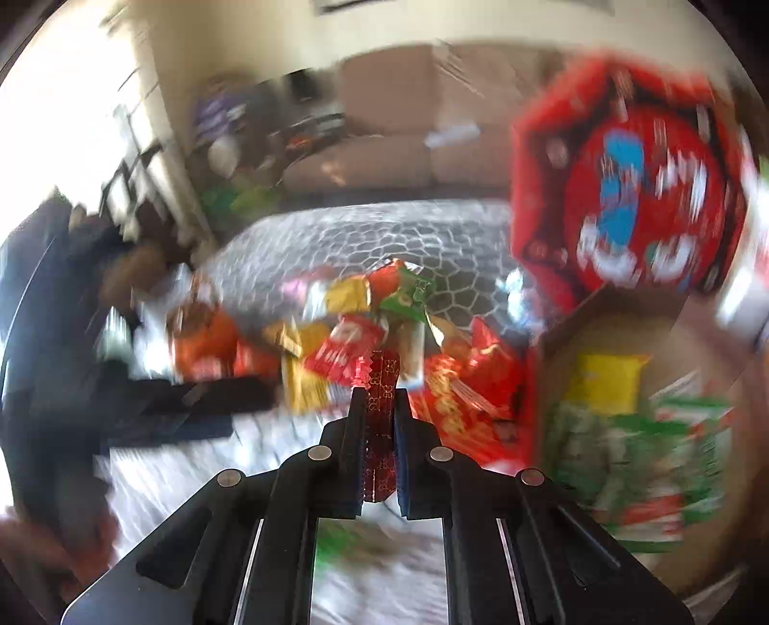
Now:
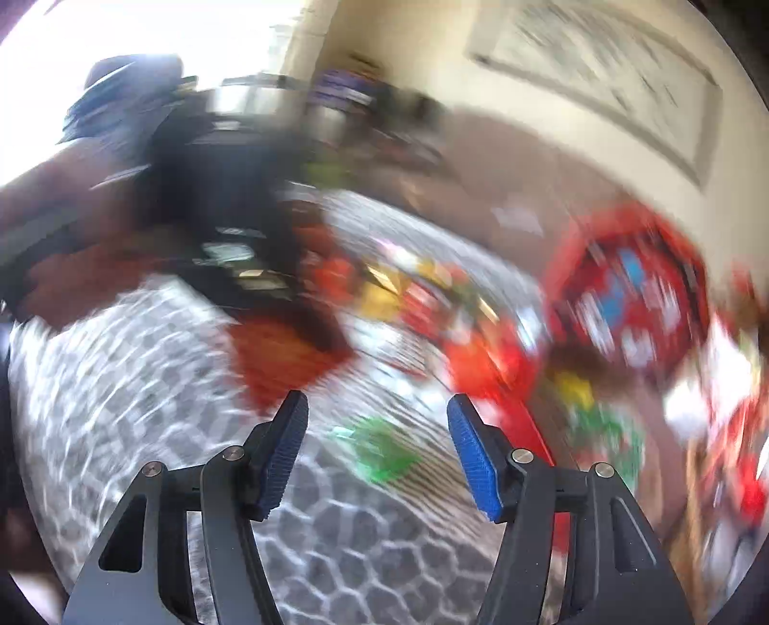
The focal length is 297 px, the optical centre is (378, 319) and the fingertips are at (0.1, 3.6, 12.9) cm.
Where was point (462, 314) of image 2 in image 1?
[413, 333]
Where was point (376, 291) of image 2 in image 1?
[295, 367]
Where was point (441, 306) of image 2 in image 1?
[378, 340]
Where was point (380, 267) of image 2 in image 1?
[291, 329]
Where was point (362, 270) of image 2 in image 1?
[274, 347]
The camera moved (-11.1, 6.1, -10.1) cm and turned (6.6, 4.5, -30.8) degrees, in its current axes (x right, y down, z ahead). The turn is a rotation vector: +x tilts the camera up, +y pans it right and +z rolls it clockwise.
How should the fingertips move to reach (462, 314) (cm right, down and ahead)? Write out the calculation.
Match in image 1: (413, 333)
Lens distortion: small
Without the rotation = (413, 333) rotated by (-6.6, -4.5, 30.8) degrees = (370, 376)
Shift in x = 370 - 462 = -92 px
Pixels from centre = 370 - 378 = -8 px
Depth = (focal length * move right - pixels from centre * move ahead) / shift = (297 * (-11.1) - (-8) * (-10.1)) / (-92) = (-3296.7 - 80.8) / (-92) = -3377.5 / (-92) = 36.7 cm
Right of the camera ~ 10.7 cm
Down from the camera ~ -0.6 cm
From the fingertips = (right, down, depth) - fingertips = (10.7, -0.6, 36.7) - (0.1, 3.6, 12.9) = (10.6, -4.2, 23.8) cm
Between the fingers? no
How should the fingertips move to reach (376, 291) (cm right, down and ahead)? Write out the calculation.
Match in image 1: (295, 367)
Lens distortion: small
Without the rotation = (295, 367) rotated by (-6.6, -4.5, 30.8) degrees = (246, 345)
Shift in x = 246 - 376 = -130 px
Pixels from centre = 246 - 378 = -132 px
Depth = (focal length * move right - pixels from centre * move ahead) / shift = (297 * (-11.1) - (-132) * (-10.1)) / (-130) = (-3296.7 - 1333.2) / (-130) = -4629.9 / (-130) = 35.6 cm
Right of the camera = (x - centre x) * depth / focal length = (376 - 378) * 35.6 / 297 = -0.2 cm
Down from the camera = (y - centre y) * depth / focal length = (291 - 319) * 35.6 / 297 = -3.4 cm
From the fingertips = (right, down, depth) - fingertips = (-0.2, -3.4, 35.6) - (0.1, 3.6, 12.9) = (-0.3, -7.0, 22.7) cm
Between the fingers? no
